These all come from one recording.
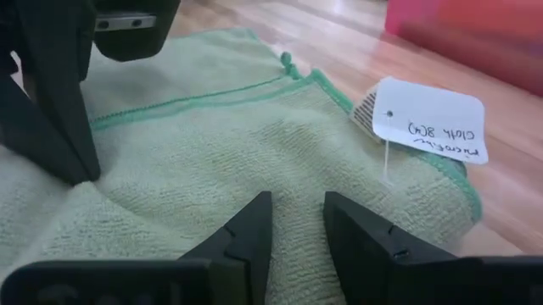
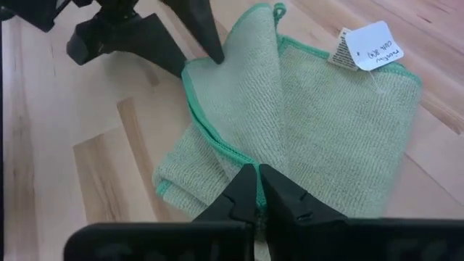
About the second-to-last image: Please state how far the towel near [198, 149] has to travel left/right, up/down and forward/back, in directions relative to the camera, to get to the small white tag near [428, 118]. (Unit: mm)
111 mm to the right / 15 mm up / 2 mm back.
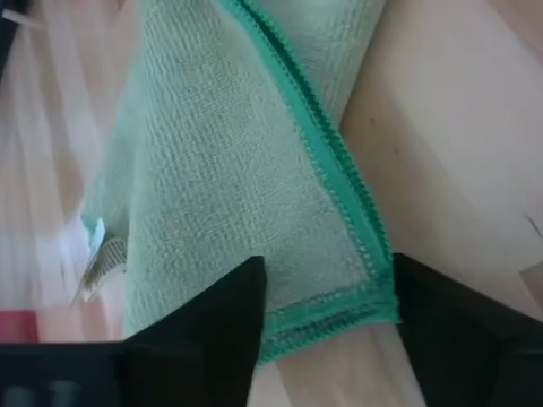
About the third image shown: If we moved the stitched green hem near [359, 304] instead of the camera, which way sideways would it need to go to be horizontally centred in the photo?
Left.
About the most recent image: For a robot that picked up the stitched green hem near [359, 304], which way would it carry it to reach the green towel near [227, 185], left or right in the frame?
Left.
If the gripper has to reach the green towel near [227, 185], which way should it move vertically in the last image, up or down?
Up.
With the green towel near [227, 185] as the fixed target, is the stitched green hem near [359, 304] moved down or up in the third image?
Up.
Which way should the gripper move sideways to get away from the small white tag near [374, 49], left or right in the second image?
Left.
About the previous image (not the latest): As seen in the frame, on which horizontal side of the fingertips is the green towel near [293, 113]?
Right.
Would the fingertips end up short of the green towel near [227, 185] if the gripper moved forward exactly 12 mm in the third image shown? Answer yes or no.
Yes.
